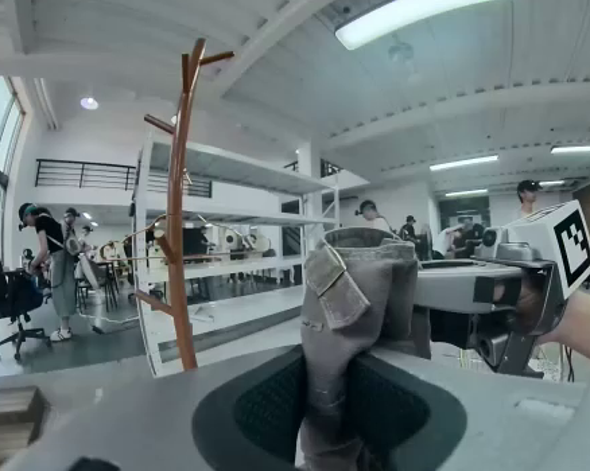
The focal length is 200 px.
| pixel <245, 176> vs pixel <236, 327> nearer camera | pixel <236, 327> |
| pixel <155, 362> vs pixel <283, 320> nearer camera | pixel <155, 362> |
| pixel <276, 327> vs pixel <509, 287> nearer camera | pixel <509, 287> |
| distance camera to pixel <197, 316> (meters) | 1.42 |
| spatial distance pixel <236, 327> to pixel <276, 327> (meters) | 0.36 |
